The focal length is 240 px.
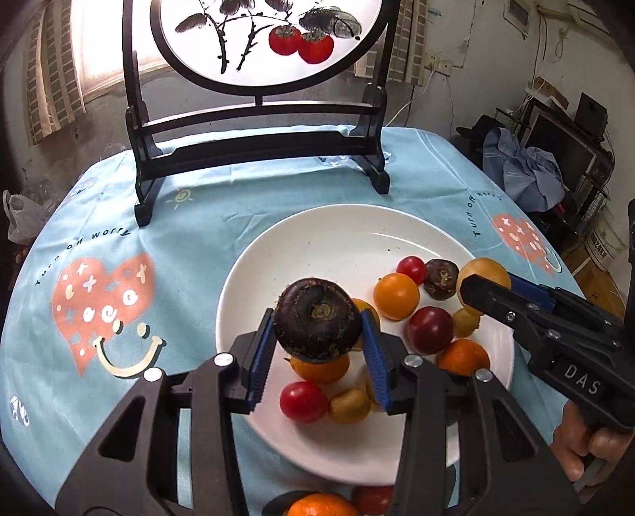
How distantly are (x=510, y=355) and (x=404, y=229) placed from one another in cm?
17.5

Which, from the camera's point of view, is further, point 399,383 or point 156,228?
point 156,228

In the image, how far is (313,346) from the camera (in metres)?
0.102

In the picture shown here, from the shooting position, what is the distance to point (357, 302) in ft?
0.563

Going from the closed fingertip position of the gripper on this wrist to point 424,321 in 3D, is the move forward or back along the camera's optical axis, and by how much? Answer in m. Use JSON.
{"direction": "forward", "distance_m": 0.036}

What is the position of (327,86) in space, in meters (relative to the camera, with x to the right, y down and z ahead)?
(0.038, -0.644, 0.793)

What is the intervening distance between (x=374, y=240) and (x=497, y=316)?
16.7 cm

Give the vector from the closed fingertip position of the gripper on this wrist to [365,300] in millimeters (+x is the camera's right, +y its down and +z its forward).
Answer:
(43, 9, 83)

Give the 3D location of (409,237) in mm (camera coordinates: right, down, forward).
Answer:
(102, -16, 257)

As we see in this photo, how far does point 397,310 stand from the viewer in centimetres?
18.5

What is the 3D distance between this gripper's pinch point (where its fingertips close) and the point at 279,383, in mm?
69

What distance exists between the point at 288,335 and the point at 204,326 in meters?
0.114

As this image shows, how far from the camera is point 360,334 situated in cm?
11.2

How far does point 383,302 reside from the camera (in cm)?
18.8

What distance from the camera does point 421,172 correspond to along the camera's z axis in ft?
1.275

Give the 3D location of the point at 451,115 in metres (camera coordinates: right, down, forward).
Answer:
(0.682, -0.692, 0.963)

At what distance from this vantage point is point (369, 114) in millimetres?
319

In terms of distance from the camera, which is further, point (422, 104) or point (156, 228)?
point (422, 104)

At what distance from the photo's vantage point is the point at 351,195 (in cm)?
32.8

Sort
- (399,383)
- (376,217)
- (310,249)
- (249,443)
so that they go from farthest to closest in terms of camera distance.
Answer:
(376,217) > (310,249) > (249,443) > (399,383)

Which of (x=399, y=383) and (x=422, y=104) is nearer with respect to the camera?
(x=399, y=383)

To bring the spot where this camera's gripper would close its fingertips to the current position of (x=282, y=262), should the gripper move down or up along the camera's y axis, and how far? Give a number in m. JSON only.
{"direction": "up", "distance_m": 0.025}

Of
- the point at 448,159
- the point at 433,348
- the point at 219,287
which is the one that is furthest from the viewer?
the point at 448,159

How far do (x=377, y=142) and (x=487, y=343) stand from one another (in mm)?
302

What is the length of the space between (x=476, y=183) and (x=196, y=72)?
496 mm

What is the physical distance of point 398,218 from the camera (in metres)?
0.259

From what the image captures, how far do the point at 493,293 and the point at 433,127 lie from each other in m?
1.193
